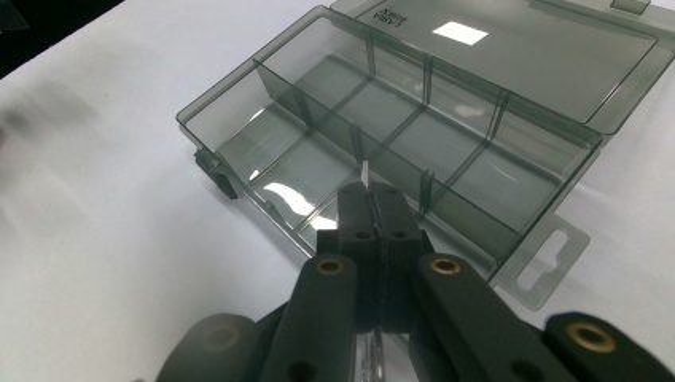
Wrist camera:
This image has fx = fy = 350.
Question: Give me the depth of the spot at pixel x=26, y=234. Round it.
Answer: ~25 cm

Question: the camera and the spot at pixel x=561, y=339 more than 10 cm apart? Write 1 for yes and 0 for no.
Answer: 0

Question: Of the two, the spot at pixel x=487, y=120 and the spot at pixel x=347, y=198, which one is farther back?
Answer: the spot at pixel x=487, y=120

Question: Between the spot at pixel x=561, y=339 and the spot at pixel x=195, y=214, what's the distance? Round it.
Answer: ~22 cm

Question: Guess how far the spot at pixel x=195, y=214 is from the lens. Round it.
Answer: ~23 cm

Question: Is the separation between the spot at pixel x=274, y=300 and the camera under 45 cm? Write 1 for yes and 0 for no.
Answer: 1

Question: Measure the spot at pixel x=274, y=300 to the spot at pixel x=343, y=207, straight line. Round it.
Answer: ~12 cm

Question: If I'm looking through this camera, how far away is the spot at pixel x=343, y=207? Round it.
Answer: ~9 cm

